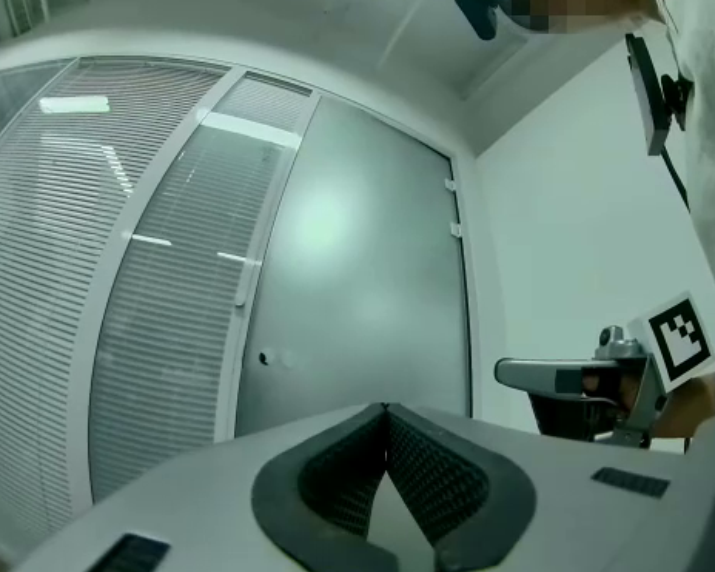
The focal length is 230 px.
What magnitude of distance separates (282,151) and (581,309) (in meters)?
1.210

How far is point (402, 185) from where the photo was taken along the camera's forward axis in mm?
901

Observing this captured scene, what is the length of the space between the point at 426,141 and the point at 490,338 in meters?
1.004

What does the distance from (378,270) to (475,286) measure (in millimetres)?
428

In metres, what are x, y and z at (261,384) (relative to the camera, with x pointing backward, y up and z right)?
(-0.518, -0.234, -0.234)

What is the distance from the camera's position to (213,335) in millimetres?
497

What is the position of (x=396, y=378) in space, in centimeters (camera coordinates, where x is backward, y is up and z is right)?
(-64.2, -27.1, 11.1)

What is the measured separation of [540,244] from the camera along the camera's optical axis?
2.664 feet

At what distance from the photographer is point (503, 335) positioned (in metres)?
0.837

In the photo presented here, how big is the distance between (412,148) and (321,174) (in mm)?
524

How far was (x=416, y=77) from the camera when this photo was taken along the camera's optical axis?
4.467 feet

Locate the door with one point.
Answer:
(355,272)

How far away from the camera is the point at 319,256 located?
0.677 m

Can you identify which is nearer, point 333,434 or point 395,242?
point 333,434

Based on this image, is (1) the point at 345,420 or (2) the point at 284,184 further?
(2) the point at 284,184

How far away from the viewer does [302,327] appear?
60.3cm

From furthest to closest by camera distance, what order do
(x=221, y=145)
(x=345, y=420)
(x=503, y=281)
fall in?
(x=503, y=281) > (x=221, y=145) > (x=345, y=420)

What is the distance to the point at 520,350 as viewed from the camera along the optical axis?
30.59 inches
